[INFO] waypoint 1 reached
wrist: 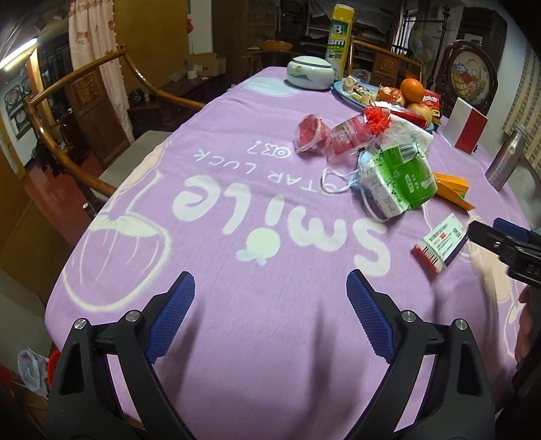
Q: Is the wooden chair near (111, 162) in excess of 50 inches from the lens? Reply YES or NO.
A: NO
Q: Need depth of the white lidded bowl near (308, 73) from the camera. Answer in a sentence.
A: The white lidded bowl near (308, 73) is at a depth of 17.5 inches.
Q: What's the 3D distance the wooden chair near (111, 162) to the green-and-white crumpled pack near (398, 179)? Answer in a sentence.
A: Taking depth into account, the wooden chair near (111, 162) and the green-and-white crumpled pack near (398, 179) are 39.2 inches apart.
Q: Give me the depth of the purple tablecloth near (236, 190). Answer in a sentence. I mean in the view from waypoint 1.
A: Along the camera's viewing axis, the purple tablecloth near (236, 190) is 9.2 inches out.
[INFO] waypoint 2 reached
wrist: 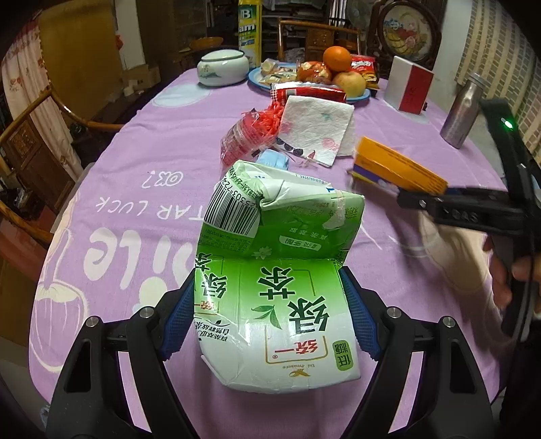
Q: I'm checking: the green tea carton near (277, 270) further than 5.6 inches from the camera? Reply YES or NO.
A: NO
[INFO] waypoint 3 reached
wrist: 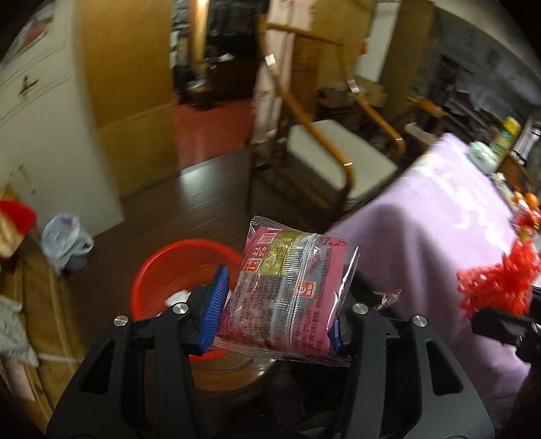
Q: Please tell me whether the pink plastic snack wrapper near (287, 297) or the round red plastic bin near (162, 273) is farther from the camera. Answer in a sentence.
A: Given the pink plastic snack wrapper near (287, 297) and the round red plastic bin near (162, 273), the farther one from the lens is the round red plastic bin.
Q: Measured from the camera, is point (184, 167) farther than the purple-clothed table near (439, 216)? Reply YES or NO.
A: YES
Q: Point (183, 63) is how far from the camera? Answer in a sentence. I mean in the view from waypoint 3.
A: Point (183, 63) sits 105.2 inches from the camera.
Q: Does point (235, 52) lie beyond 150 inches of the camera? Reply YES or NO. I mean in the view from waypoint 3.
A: NO
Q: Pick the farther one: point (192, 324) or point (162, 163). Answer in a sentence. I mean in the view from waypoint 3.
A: Of point (192, 324) and point (162, 163), the more distant from the viewpoint is point (162, 163).
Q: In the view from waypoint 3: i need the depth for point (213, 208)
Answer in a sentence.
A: Point (213, 208) appears at a camera distance of 46.3 inches.
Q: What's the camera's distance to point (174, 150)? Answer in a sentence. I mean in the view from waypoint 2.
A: Relative to the camera, point (174, 150) sits at a depth of 10.9 inches.
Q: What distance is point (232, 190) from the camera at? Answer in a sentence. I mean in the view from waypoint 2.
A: Looking through the camera, point (232, 190) is about 3.2 inches away.
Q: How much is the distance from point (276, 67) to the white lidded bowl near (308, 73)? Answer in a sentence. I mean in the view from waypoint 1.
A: The real-world distance between point (276, 67) and the white lidded bowl near (308, 73) is approximately 11.3 inches.
